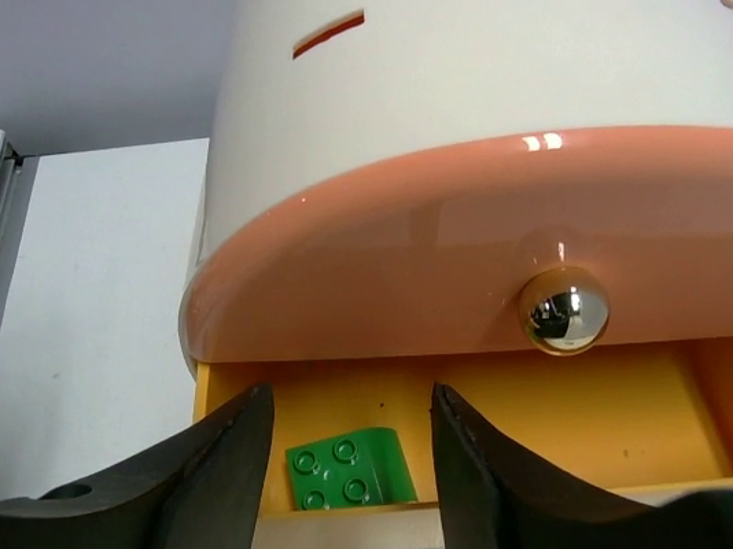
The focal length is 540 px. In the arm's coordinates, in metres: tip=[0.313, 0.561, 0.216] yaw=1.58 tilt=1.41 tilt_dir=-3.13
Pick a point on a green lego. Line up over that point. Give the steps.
Green lego: pixel (350, 470)
Going straight down, the gripper lands at: (359, 475)
Offset right in the image ≈ -0.004 m
Offset up in the image ≈ 0.002 m
Image right, in the arm's axes = (cos(yaw), sin(yaw)) = (cos(1.58), sin(1.58)) = (-0.009, 1.000)
Image up, in the arm's axes = (-sin(yaw), cos(yaw)) = (-1.000, -0.009)
Move = offset right * image right + offset up * image up = -0.004 * (-0.009, 1.000) + 0.002 * (-1.000, -0.009) = (-0.002, -0.004) m
Target = tip + move = (0.313, 0.561) + (-0.002, -0.004) = (0.311, 0.557) m
Length of the move = sqrt((-0.002)^2 + (-0.004)^2) = 0.004 m
Lined up already (within 0.02 m)? 0.004 < 0.02, so yes
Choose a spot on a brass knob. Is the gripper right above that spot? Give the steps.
Brass knob: pixel (563, 302)
Going straight down, the gripper lands at: (359, 475)
Offset right in the image ≈ 0.054 m
Offset up in the image ≈ 0.016 m
Image right, in the arm's axes = (cos(yaw), sin(yaw)) = (cos(1.58), sin(1.58)) = (-0.009, 1.000)
Image up, in the arm's axes = (-sin(yaw), cos(yaw)) = (-1.000, -0.009)
Move = offset right * image right + offset up * image up = 0.054 * (-0.009, 1.000) + 0.016 * (-1.000, -0.009) = (-0.016, 0.054) m
Target = tip + move = (0.313, 0.561) + (-0.016, 0.054) = (0.297, 0.615) m
Length of the move = sqrt((-0.016)^2 + 0.054^2) = 0.056 m
Lined up (within 0.02 m)? 0.056 >= 0.02, so no
